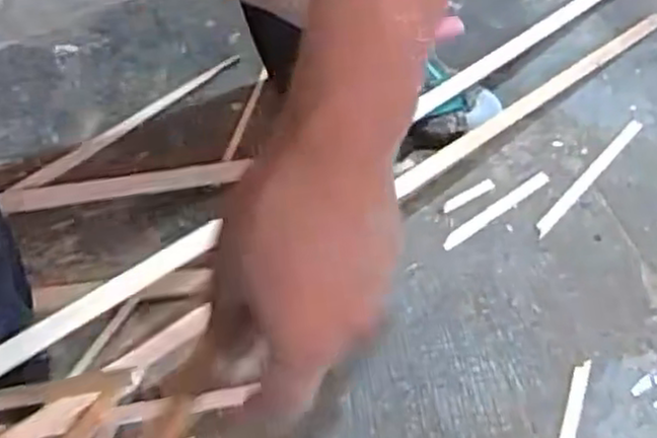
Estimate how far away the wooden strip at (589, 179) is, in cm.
79.5
